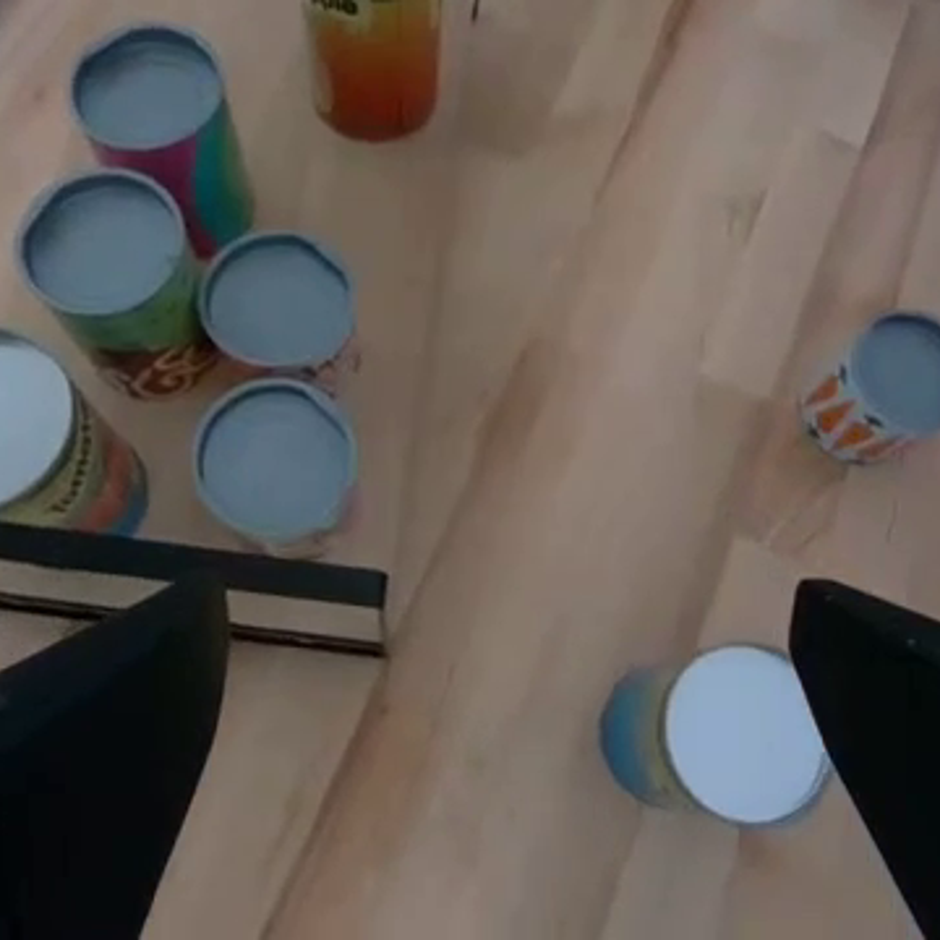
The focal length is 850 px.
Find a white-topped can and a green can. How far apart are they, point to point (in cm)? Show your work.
White-topped can: pixel (711, 742), depth ≈ 31.4 cm
Green can: pixel (108, 262), depth ≈ 32.3 cm
Gap in the image plane ≈ 29.2 cm
Depth gap = 32.3 − 31.4 = 0.9 cm
Total distance = √(gap in the image plane² + depth gap²) = √(29.2² + 0.9²) = 29.2 cm
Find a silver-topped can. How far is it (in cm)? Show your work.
Location: (275, 298)
Edges: (204, 283), (353, 323)
Size in the image = √((353 − 204)² + (323 − 283)²) = 154 px
Physical size ≈ 6.4 cm
Distance = focal length × physical size ÷ size in the image = 850 × 6.4 ÷ 154 = 35.3 cm
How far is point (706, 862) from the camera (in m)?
0.388
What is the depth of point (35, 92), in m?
0.488
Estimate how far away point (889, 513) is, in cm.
44.7
